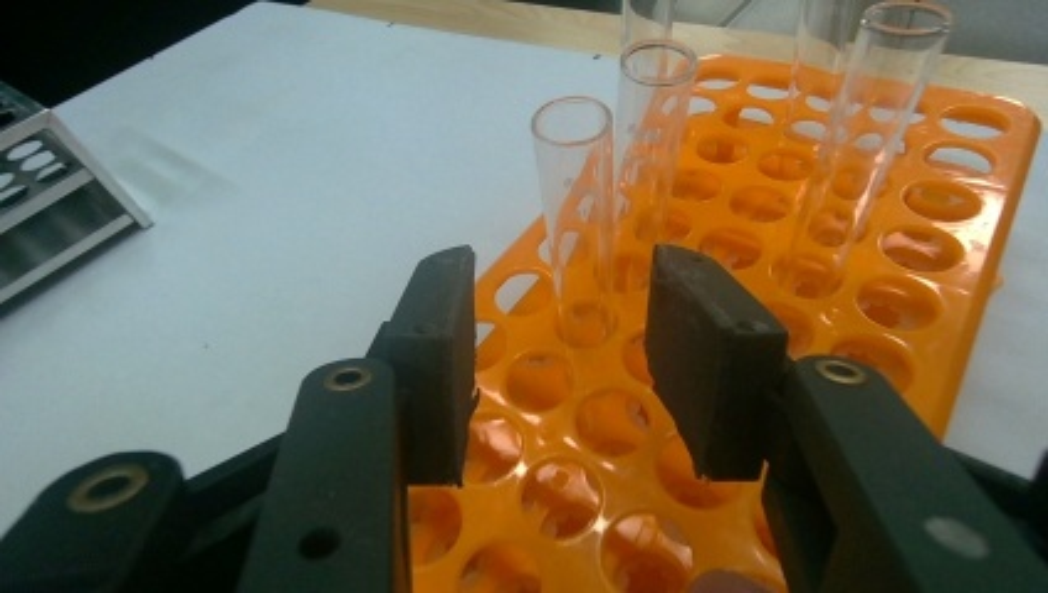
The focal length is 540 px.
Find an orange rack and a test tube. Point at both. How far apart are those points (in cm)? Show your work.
Orange rack: pixel (584, 512), depth ≈ 11.9 cm
Test tube: pixel (903, 28), depth ≈ 10.4 cm
Difference in the image plane ≈ 11.8 cm
Depth difference = 11.9 - 10.4 = 1.5 cm
Distance = √(difference in the image plane² + depth difference²) = √(11.8² + 1.5²) = 11.9 cm
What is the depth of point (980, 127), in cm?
19.1
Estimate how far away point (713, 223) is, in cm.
16.8
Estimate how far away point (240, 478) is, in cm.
6.8
